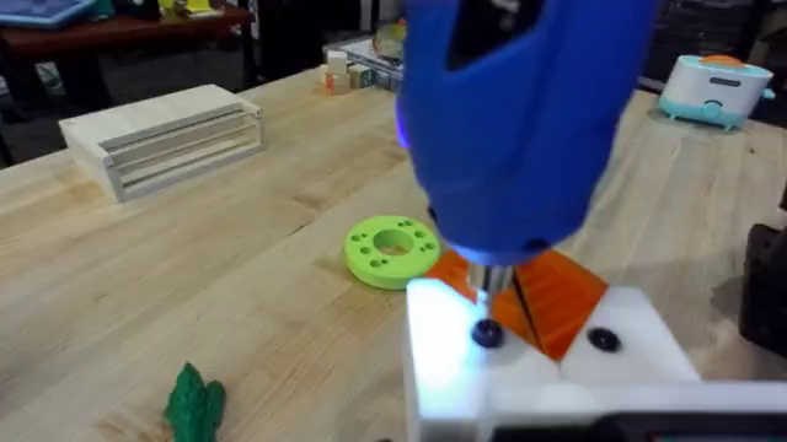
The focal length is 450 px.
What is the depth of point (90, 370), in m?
0.31
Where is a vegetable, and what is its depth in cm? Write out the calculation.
Position in the image: (194, 402)
Edges: (169, 398), (223, 414)
Span in the image = sqrt((223 - 169)**2 + (414 - 398)**2) = 56 px
Actual span ~ 3.4 cm
Distance = focal length * actual span / span in the image = 450 * 3.4 / 56 = 27.3 cm
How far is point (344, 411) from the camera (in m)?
0.30
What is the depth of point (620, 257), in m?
0.45
